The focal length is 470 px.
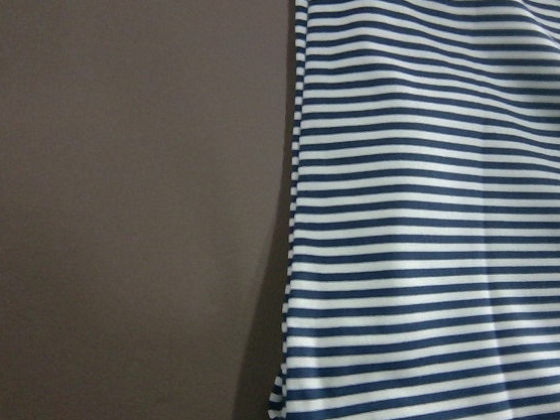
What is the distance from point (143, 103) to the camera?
17.5 centimetres

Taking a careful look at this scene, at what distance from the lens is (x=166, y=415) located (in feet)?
0.512

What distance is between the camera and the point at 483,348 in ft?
0.593

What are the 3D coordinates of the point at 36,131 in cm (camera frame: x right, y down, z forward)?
(-8.4, -2.7, 16.5)

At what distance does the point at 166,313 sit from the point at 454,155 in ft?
0.436

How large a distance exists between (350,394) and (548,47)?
17.7cm

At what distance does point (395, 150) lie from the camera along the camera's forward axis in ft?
0.613

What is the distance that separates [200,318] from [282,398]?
0.131ft

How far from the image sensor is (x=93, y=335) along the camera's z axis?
156mm

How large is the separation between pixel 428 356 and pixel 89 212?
0.133 metres

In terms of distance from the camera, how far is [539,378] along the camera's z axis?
0.597ft

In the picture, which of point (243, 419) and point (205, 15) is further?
point (205, 15)

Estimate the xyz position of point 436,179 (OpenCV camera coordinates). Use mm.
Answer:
(64, -12, 191)

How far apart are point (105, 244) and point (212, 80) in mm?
73

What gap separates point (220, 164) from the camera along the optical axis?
0.579ft

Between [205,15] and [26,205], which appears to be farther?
[205,15]

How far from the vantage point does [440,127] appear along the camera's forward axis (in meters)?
0.197

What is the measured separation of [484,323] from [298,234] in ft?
0.273

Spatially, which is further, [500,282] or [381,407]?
[500,282]

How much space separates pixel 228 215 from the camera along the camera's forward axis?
0.569 ft

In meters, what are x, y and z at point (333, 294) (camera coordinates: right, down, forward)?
(0.020, 0.031, 0.171)
